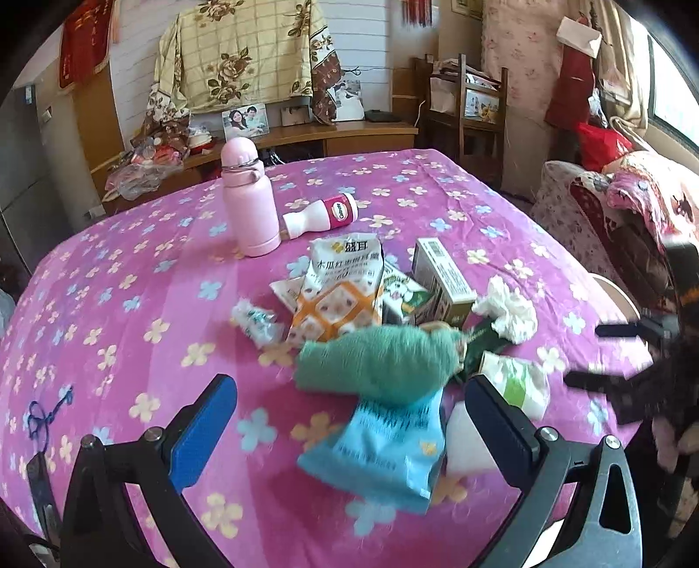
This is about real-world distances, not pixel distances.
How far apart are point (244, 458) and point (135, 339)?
221 mm

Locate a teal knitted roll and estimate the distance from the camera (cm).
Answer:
[380, 363], 17.0 cm

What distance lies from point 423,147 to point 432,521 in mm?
1885

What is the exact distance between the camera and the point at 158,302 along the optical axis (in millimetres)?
308

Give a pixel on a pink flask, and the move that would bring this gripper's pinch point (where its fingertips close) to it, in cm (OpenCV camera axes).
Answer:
(249, 201), offset (-12.4, -15.8, 17.2)

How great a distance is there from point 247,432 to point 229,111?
5.097 ft

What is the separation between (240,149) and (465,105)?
1426 millimetres

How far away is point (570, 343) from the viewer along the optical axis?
0.24 m

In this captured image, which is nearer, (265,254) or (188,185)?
(265,254)

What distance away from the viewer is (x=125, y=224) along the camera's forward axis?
0.51 meters

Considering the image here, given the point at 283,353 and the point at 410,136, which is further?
the point at 410,136

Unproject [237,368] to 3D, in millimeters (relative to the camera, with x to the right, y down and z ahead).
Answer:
(-110, 67, 242)

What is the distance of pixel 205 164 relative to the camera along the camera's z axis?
3.690ft

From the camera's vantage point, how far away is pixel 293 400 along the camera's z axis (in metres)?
0.22

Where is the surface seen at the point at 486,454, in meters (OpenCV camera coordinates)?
(0.098, 0.110, 0.150)

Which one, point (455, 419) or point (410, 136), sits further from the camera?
point (410, 136)

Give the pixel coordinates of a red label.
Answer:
(323, 214)

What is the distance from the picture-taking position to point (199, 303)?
30.3 cm

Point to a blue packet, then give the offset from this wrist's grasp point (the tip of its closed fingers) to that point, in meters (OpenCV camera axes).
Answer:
[385,450], offset (0.021, 0.051, 0.005)

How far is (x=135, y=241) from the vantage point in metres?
0.43

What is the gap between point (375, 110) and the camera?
4.582ft
